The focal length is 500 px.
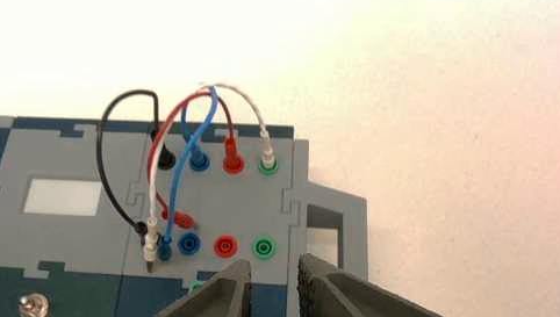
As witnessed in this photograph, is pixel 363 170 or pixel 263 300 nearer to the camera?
pixel 263 300

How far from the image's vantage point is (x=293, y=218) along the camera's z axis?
0.303 m

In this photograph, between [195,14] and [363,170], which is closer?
[363,170]

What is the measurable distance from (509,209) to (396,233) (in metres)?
0.094

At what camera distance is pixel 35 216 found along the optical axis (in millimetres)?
301

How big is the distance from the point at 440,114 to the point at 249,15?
0.202 meters

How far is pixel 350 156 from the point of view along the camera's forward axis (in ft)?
1.375

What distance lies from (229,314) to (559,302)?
14.06 inches

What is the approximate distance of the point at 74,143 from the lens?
0.326 meters

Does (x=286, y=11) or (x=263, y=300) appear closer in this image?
(x=263, y=300)

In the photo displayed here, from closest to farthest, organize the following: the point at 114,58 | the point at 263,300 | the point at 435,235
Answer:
1. the point at 263,300
2. the point at 435,235
3. the point at 114,58

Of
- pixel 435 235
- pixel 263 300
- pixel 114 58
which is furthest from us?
pixel 114 58

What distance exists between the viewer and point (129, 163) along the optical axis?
1.050 feet

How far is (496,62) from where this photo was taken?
0.469m

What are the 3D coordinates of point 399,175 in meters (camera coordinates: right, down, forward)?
(0.096, 0.015, 0.413)

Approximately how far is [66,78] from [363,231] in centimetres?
30.3

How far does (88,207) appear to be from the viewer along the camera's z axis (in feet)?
0.998

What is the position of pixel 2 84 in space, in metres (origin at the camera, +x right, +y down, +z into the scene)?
(-0.251, -0.068, 0.433)

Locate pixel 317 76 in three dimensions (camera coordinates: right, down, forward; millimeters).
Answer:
(33, -74, 456)

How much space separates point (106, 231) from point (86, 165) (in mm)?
51

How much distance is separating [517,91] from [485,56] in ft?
0.144

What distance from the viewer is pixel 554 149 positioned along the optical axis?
42.8 cm

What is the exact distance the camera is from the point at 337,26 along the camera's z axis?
484 millimetres
